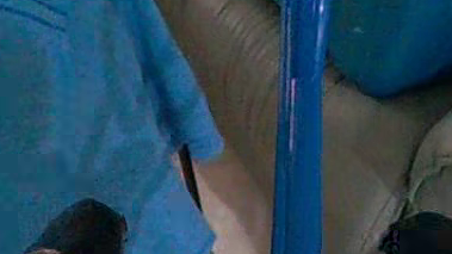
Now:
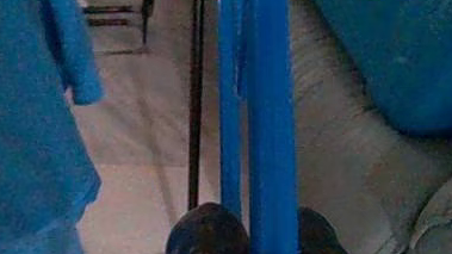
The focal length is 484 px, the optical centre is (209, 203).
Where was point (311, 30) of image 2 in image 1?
[267, 18]
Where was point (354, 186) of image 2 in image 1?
[345, 157]
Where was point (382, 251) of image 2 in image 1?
[385, 210]
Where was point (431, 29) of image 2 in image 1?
out of view
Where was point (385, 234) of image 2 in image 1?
[385, 195]
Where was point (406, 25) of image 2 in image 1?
out of view
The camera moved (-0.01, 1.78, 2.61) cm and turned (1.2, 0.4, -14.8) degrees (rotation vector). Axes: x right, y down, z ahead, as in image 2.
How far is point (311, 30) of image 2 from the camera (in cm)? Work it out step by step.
In image 1: (267, 18)
Lens distortion: small
Without the rotation = (267, 18) rotated by (-1.2, -0.4, 14.8) degrees = (307, 50)
Shift in y = 50 - 30 = 20 px
Pixels from centre = 50 - 203 = -153 px
Depth = (focal length · move down - pixels from centre · move ahead) / shift = (484 · 1.78 - (-153) · 2.61) / 20 = (861.52 - (-399.33)) / 20 = 1260.85 / 20 = 63.0 cm
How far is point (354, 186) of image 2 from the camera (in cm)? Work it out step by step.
In image 1: (345, 157)
Lens distortion: small
Without the rotation = (345, 157) rotated by (-1.2, -0.4, 14.8) degrees = (347, 203)
Shift in y = 203 - 186 = 17 px
Pixels from centre = 203 - 203 = 0 px
Depth = (focal length · move down - pixels from centre · move ahead) / shift = (484 · 1.78 - 0 · 2.61) / 17 = (861.52 - 0) / 17 = 861.52 / 17 = 50.7 cm
